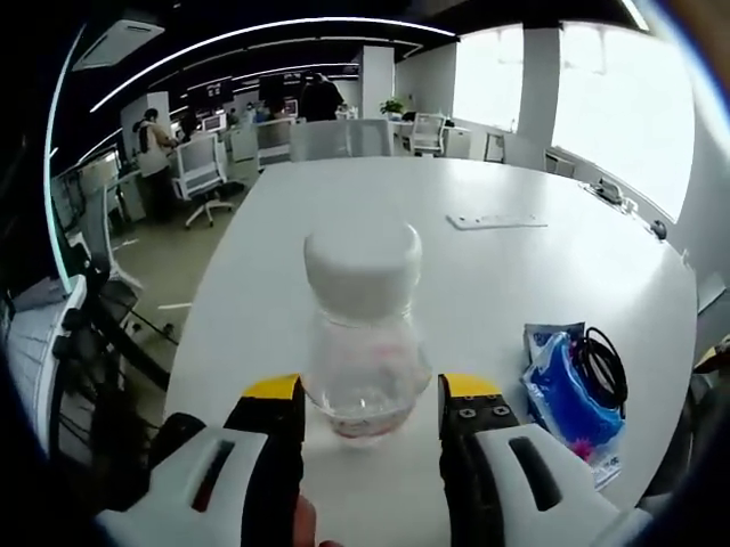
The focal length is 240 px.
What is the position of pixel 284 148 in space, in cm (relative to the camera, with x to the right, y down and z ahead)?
(-85.8, -120.1, 201.7)

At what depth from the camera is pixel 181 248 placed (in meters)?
1.71

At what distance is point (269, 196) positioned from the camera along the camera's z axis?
55.0 centimetres

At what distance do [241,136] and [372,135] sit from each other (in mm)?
4432

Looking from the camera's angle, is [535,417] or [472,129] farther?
[472,129]

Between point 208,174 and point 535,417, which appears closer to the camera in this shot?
point 535,417

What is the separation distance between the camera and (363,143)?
91.1 cm

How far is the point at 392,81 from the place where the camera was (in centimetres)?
432.9

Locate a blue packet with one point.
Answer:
(567, 396)

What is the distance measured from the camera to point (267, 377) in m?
0.20

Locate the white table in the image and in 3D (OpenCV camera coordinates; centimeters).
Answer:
(479, 245), at (18.3, -4.5, 38.4)

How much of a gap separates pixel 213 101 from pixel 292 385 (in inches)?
139.44

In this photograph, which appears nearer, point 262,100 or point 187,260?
point 187,260

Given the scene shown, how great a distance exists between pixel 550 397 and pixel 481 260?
0.787 ft

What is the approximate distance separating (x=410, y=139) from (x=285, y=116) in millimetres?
1659

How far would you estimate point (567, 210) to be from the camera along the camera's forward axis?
0.60 metres

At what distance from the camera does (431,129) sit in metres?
2.80

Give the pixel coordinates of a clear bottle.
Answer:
(364, 331)

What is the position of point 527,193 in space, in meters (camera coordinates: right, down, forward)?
(0.522, -0.266, 0.661)

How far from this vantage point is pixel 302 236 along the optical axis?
15.47 inches
